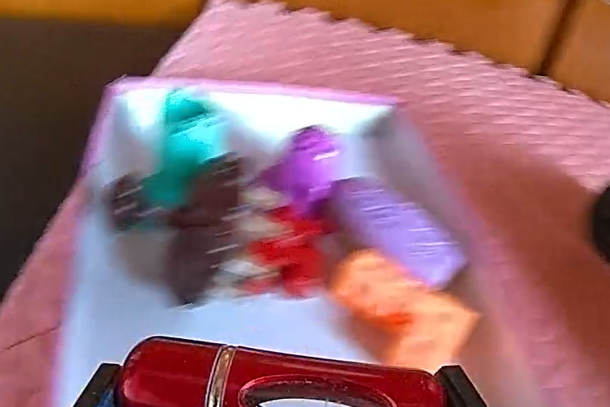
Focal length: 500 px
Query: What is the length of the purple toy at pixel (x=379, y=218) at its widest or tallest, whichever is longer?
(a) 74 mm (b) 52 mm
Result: a
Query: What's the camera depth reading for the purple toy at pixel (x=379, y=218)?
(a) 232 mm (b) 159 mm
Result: a
